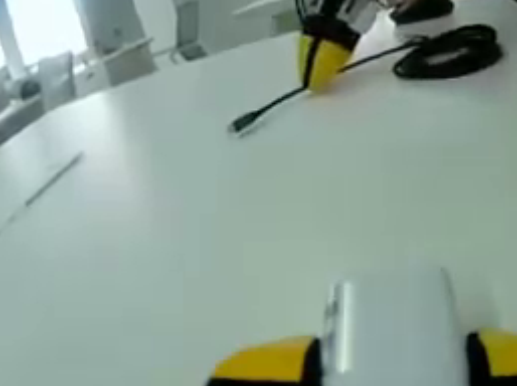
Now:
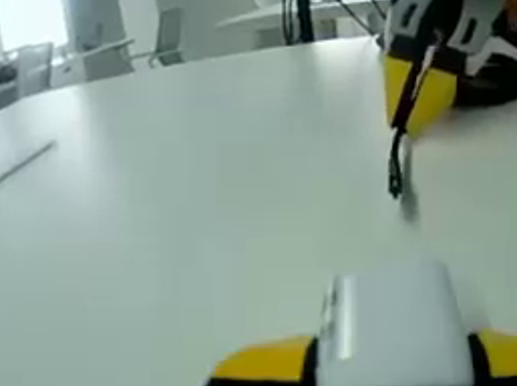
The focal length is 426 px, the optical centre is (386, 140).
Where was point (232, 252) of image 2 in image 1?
[258, 251]
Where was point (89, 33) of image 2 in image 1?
[108, 37]
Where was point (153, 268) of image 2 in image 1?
[184, 274]
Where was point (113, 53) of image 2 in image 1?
[134, 53]
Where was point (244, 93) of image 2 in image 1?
[264, 83]
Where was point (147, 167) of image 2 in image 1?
[173, 171]
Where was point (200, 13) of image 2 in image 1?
[216, 2]
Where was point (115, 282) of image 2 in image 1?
[149, 291]
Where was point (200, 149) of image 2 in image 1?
[223, 147]
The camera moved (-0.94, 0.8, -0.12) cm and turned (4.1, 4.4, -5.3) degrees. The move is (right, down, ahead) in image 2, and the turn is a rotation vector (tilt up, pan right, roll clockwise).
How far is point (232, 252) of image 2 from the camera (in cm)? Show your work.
Same point in image 1: (258, 251)
Lens distortion: too large to triangulate
Depth: about 18.7 cm
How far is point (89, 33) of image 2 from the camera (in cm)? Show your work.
Same point in image 1: (108, 37)
Lens distortion: too large to triangulate
Depth: about 349.5 cm
